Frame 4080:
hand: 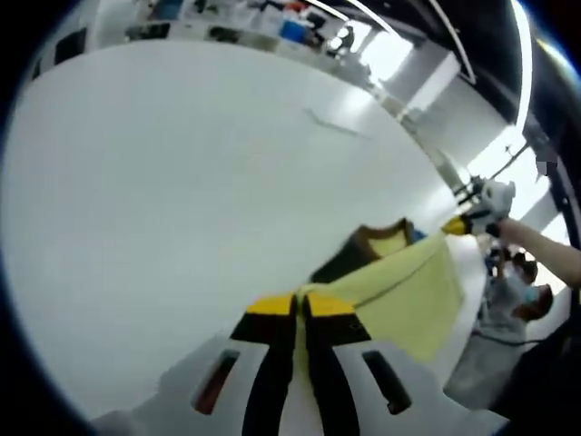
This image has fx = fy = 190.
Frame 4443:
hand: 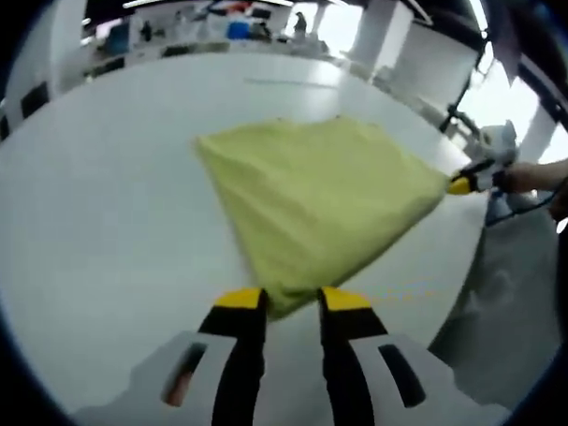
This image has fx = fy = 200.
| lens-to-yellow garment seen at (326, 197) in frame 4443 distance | 18.8 cm |
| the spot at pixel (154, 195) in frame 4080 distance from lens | 14.4 cm |
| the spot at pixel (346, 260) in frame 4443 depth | 14.5 cm |
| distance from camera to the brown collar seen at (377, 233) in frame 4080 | 24.3 cm |
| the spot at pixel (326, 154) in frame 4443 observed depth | 24.4 cm |
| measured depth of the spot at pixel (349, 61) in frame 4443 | 233.5 cm |
